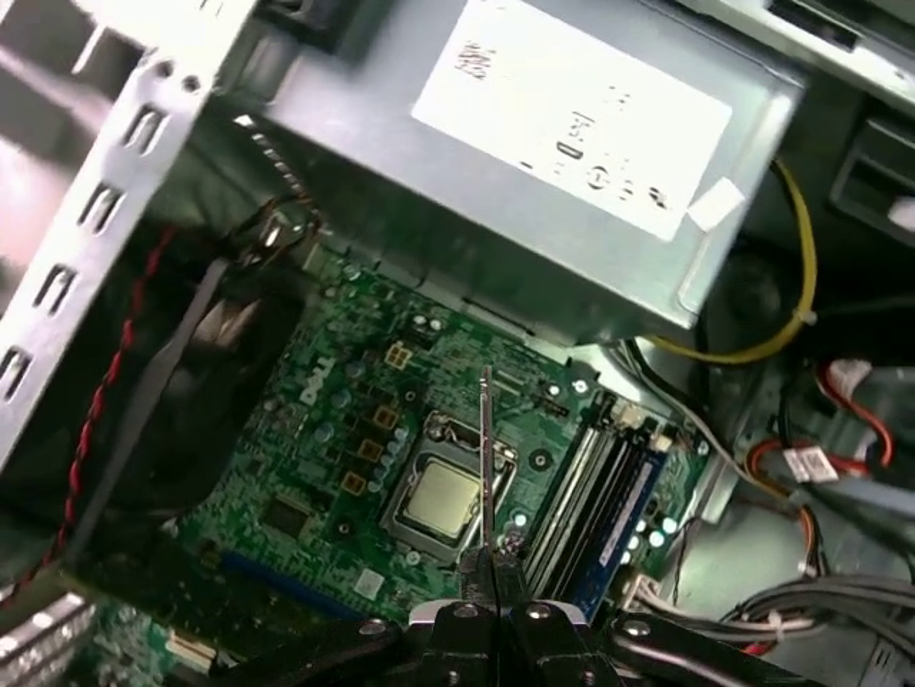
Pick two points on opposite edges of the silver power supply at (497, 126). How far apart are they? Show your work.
Physical span ≈ 14.0 cm
Edge pixels: (251, 29), (740, 223)
Apparent span = √((740 − 251)² + (223 − 29)²) = 526 px
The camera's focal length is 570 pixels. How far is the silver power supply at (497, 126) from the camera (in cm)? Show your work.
Depth = focal length × physical span ÷ apparent span = 570 × 14.0 ÷ 526 = 15.2 cm
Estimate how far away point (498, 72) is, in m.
0.15
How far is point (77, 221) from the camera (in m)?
0.13
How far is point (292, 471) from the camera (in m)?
0.29
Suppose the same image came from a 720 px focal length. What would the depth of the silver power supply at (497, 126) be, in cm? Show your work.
Depth = focal length × physical span ÷ apparent span = 720 × 14.0 ÷ 526 = 19.2 cm
